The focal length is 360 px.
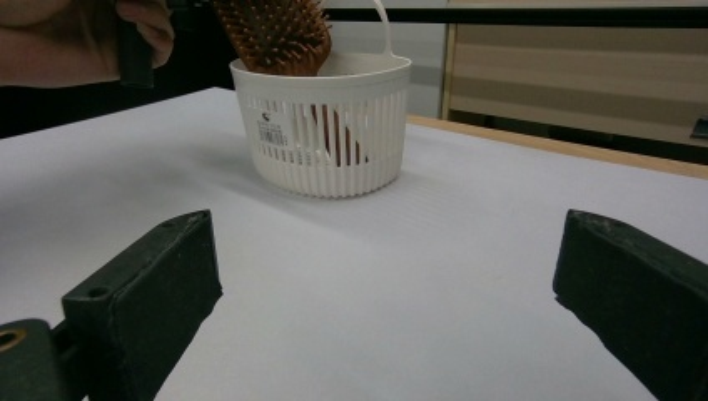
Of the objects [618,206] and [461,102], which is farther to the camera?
[461,102]

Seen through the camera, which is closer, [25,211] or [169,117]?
[25,211]

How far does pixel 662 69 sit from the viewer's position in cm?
106.5

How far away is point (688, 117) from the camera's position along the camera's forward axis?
108.5 cm

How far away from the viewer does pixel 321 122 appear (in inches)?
10.86

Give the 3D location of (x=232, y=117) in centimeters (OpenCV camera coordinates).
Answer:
(-17.1, -11.7, 51.7)

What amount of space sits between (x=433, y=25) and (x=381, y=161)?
1.26 m

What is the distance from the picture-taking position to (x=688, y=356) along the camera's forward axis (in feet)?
0.21

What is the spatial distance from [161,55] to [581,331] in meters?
0.35

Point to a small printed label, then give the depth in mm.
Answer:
[276, 132], 285 mm

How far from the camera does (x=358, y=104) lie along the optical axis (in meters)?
0.27

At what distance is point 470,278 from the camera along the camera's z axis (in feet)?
0.73

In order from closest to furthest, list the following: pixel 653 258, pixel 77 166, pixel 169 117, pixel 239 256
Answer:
pixel 653 258, pixel 239 256, pixel 77 166, pixel 169 117

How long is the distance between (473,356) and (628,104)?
133.8cm

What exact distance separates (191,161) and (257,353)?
0.27 m

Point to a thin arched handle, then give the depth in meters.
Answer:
[384, 20], 0.305 meters

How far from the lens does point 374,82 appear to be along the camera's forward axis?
262 mm

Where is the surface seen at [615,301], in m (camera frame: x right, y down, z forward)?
(0.055, 0.021, 0.076)

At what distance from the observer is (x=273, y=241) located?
262 millimetres
